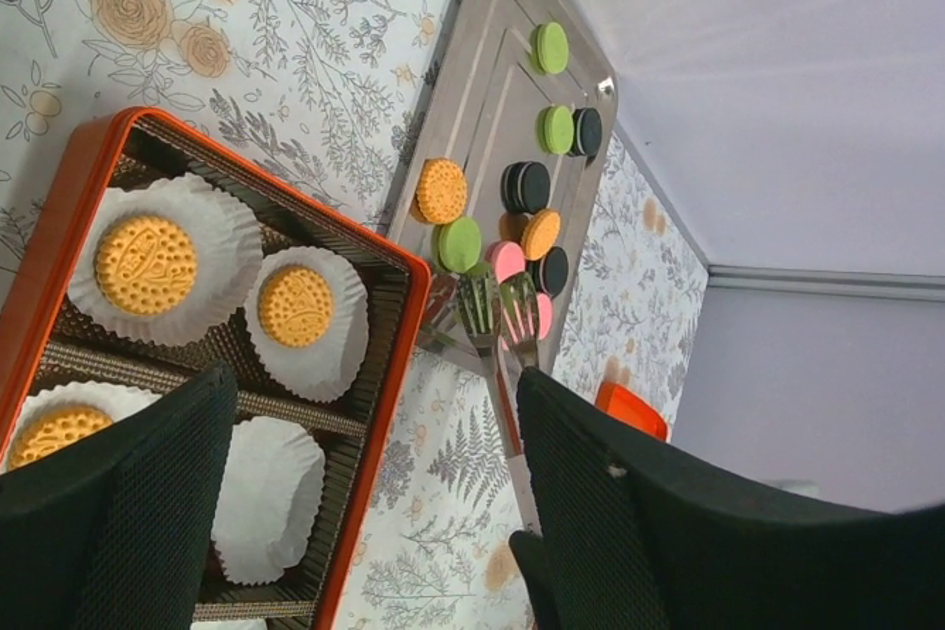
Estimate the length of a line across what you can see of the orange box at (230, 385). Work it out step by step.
Actual span ~ 21.1 cm
Endpoints: (8, 297), (384, 447)
Span in the image = sqrt((384 - 8)**2 + (447 - 297)**2) = 405 px
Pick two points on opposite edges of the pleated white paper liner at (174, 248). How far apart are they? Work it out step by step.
Actual span ~ 8.3 cm
Endpoints: (137, 339), (202, 180)
Span in the image = sqrt((202 - 137)**2 + (339 - 180)**2) = 172 px
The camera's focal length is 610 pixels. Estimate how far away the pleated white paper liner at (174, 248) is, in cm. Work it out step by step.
Distance from the camera = focal length * actual span / span in the image = 610 * 8.3 / 172 = 29.4 cm
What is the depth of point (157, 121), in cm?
25.4
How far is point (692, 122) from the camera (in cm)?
65.9
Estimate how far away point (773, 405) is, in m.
0.861
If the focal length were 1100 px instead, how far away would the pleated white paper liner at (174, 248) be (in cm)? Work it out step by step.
Distance from the camera = focal length * actual span / span in the image = 1100 * 8.3 / 172 = 53.1 cm
